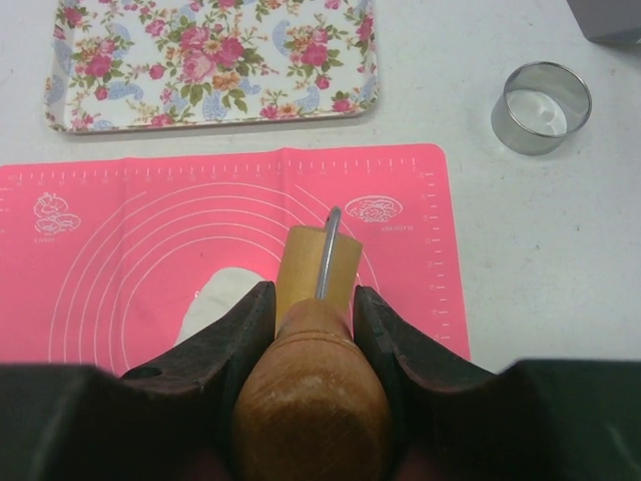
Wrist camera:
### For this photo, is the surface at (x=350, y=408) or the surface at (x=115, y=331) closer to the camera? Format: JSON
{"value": "surface at (x=350, y=408)"}

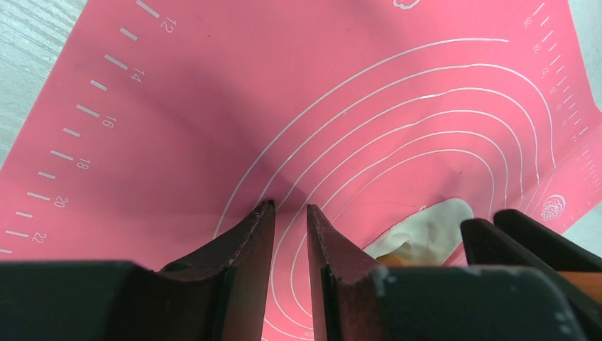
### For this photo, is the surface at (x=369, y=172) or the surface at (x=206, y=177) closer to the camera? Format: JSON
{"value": "surface at (x=206, y=177)"}

